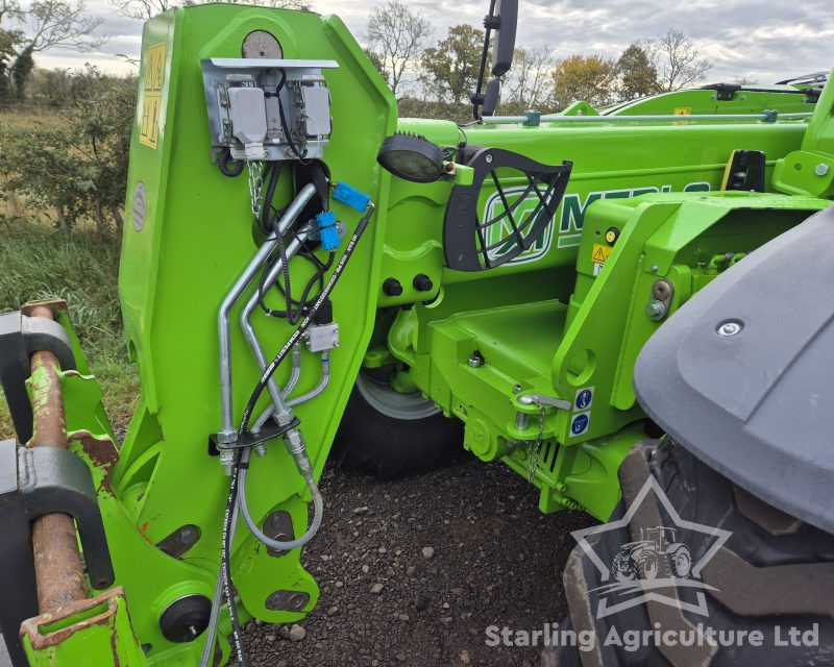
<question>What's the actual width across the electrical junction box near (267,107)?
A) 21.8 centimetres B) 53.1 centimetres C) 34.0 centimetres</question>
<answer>A</answer>
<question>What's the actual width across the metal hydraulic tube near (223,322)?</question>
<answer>2.1 centimetres</answer>
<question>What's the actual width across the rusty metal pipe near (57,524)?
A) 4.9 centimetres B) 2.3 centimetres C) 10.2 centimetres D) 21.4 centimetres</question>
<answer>A</answer>
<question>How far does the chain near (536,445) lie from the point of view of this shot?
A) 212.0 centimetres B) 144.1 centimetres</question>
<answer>A</answer>
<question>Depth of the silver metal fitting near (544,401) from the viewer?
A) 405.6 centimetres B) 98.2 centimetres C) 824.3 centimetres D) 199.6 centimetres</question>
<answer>D</answer>
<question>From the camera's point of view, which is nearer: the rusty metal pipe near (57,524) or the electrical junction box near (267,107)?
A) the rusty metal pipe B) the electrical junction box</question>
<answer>A</answer>
